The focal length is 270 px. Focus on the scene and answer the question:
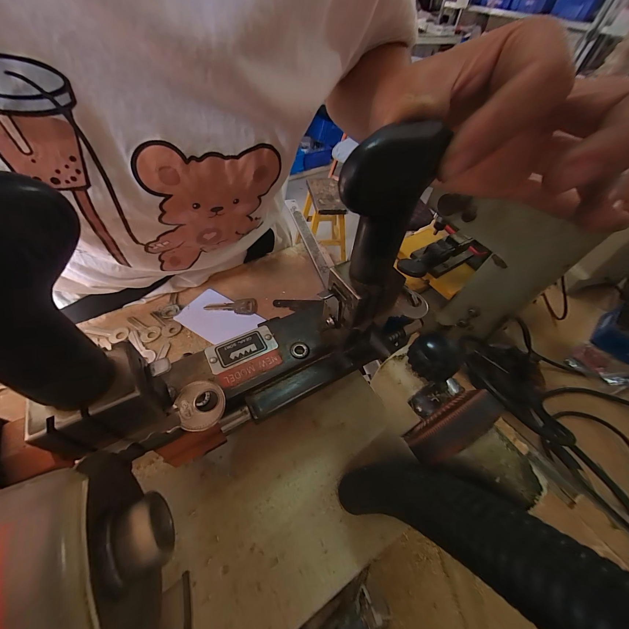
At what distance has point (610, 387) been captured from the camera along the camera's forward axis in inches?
16.37

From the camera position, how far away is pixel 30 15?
10.1 centimetres

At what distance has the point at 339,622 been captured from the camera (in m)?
0.139

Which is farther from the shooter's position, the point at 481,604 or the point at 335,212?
the point at 335,212

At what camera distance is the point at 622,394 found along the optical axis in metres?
0.430

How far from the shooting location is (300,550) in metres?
0.141

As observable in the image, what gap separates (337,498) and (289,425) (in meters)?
0.051

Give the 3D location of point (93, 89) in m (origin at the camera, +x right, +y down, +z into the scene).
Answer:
(-0.100, -0.102, 0.121)

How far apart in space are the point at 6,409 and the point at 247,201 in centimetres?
26.1

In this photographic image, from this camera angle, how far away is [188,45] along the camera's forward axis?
11.4cm

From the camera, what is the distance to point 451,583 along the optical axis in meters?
0.174

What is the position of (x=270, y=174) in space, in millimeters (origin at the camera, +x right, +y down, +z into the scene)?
(-31, -98, 186)

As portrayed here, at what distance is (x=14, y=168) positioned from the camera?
0.401 feet

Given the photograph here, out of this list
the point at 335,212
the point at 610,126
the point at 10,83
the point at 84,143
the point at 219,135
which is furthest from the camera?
the point at 335,212

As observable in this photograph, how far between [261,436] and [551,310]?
1.965ft

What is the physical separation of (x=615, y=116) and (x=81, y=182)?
0.728 feet

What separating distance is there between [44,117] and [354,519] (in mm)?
248

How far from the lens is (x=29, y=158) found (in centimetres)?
12.2

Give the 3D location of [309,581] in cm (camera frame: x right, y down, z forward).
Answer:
(-0.2, 13.5, 13.4)

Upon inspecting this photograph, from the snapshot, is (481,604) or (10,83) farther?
(481,604)

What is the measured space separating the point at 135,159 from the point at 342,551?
9.34 inches

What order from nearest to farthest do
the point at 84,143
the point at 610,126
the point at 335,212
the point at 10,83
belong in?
the point at 610,126, the point at 10,83, the point at 84,143, the point at 335,212

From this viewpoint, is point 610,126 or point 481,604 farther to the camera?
point 481,604
